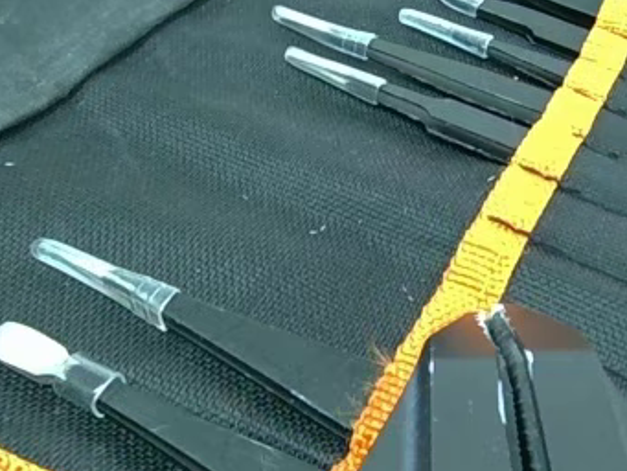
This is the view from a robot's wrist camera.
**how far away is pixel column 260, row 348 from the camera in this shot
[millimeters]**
Its depth is about 110mm.

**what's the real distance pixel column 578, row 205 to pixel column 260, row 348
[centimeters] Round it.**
Just about 7cm.

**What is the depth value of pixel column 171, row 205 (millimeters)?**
Roughly 137mm from the viewpoint.

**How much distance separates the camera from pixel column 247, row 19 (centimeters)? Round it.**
18cm.

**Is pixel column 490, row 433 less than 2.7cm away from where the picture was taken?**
nope

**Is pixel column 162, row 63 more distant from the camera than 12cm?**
yep

